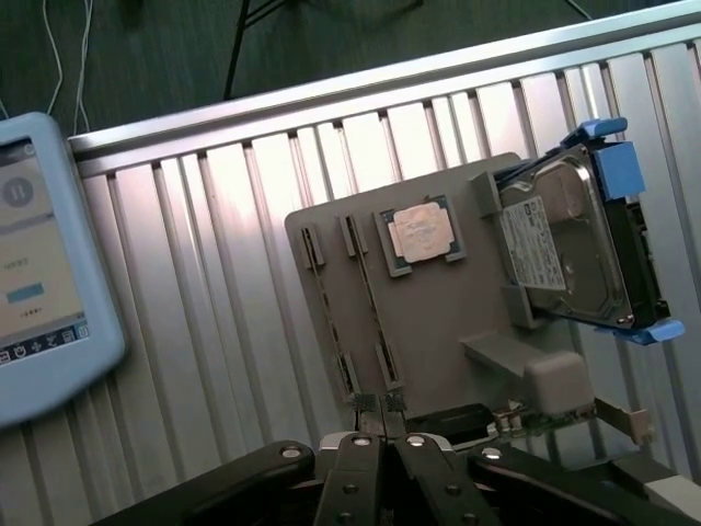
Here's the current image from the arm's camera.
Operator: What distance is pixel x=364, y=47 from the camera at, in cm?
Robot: 116.1 cm
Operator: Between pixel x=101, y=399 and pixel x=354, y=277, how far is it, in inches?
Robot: 9.5 in
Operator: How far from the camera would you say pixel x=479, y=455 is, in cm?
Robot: 10.0 cm
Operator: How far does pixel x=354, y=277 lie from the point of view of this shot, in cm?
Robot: 35.8 cm
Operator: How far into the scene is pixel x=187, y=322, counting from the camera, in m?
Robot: 0.369 m
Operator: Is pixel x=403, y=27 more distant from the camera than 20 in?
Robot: yes
